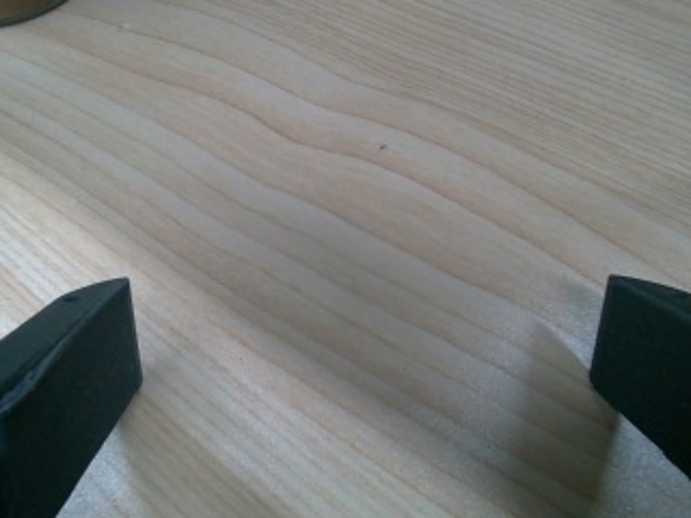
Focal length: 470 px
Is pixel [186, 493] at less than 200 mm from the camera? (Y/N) Y
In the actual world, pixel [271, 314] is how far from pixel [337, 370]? 2.2 cm
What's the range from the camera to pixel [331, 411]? 10.8 cm
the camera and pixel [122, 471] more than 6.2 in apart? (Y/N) N
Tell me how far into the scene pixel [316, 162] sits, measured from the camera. 14.4 cm
